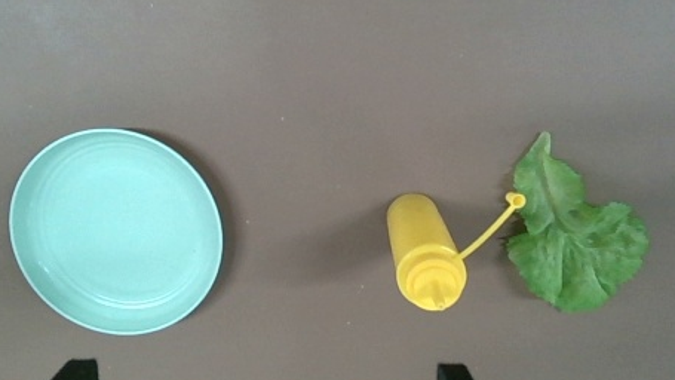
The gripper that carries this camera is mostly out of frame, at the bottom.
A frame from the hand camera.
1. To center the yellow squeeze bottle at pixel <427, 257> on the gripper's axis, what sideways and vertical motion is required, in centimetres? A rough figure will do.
9 centimeters right, then 3 centimeters down.
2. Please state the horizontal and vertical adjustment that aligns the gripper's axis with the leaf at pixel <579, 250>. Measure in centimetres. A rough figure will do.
26 centimeters right, then 6 centimeters down.
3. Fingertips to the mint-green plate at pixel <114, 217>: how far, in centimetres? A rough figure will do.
41 centimeters.
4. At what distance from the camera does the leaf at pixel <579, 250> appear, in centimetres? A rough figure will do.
52 centimeters.
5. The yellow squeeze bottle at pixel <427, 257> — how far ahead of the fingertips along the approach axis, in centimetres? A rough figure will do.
22 centimeters.
